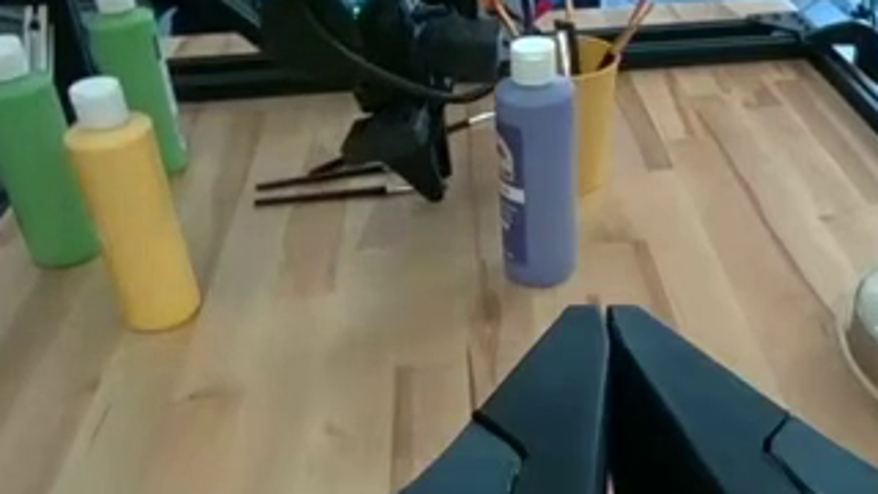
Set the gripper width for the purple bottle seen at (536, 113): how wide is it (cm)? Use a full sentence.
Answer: Side to side, the width of the purple bottle seen at (536, 113) is about 5 cm.
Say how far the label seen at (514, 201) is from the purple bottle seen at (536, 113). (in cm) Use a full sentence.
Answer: Between the label seen at (514, 201) and the purple bottle seen at (536, 113), the distance is 7 cm.
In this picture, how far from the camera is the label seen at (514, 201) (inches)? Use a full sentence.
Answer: The z-distance from the camera to the label seen at (514, 201) is 22 in.
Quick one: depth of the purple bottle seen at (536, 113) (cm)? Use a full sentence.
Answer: The camera is separated from the purple bottle seen at (536, 113) by 53 cm.
